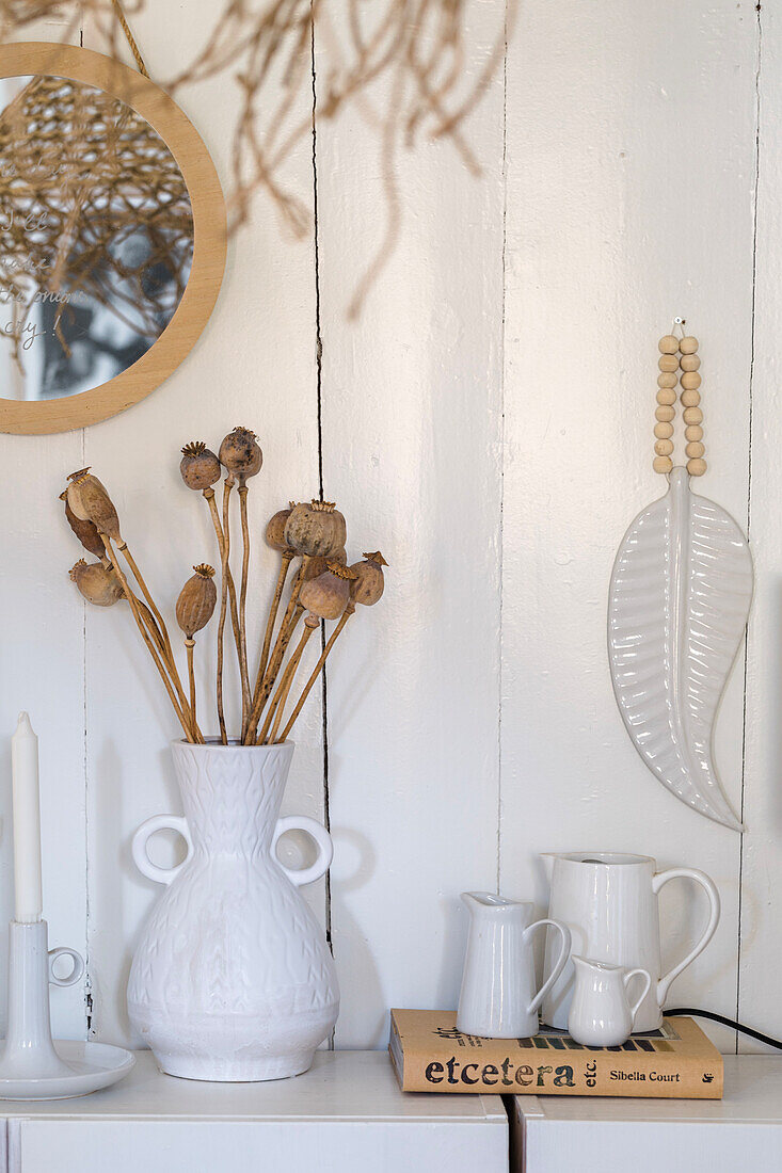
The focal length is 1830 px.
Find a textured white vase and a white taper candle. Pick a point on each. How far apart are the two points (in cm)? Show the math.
Textured white vase: at (232, 927), depth: about 130.9 cm
White taper candle: at (27, 821), depth: about 131.0 cm
Offset in the image plane: about 16.5 cm
Depth offset = 131.0 - 130.9 = 0.1 cm
Total distance = sqrt(offset in the image plane^2 + depth offset^2) = sqrt(16.5^2 + 0.1^2) = 16.5 cm
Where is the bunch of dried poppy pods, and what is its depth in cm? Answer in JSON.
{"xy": [229, 595], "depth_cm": 140.1}
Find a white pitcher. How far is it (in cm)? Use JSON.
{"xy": [616, 925], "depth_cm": 134.3}
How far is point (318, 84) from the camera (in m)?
1.451
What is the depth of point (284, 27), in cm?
145.0
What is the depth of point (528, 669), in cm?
144.2
